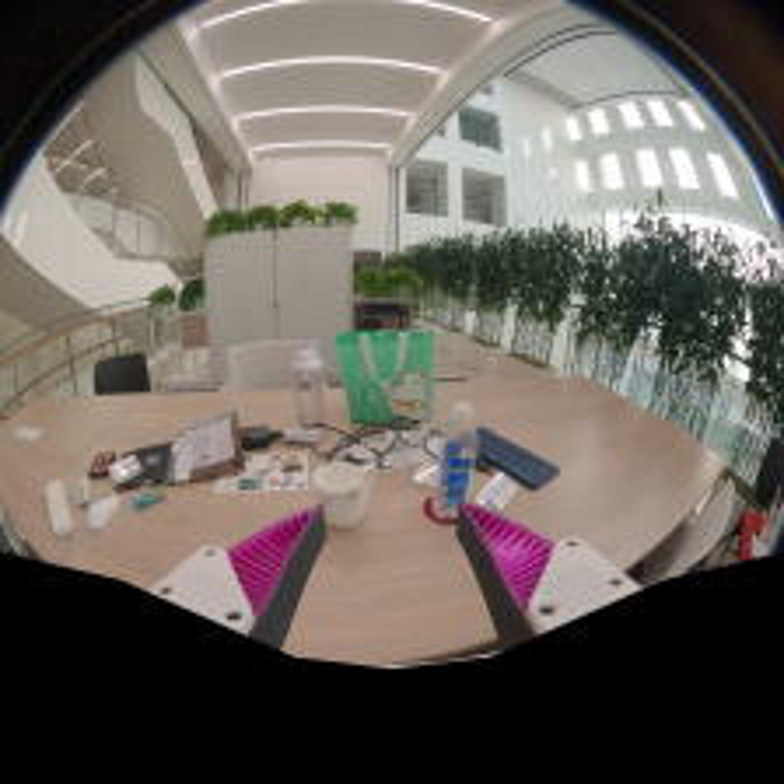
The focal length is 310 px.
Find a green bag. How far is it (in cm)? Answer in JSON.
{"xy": [386, 369], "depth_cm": 81.9}
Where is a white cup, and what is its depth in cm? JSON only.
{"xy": [348, 495], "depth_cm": 44.9}
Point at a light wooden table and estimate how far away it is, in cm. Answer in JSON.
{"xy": [386, 579], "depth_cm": 38.3}
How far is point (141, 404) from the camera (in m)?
0.922
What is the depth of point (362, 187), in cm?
693.5
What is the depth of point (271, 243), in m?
2.597
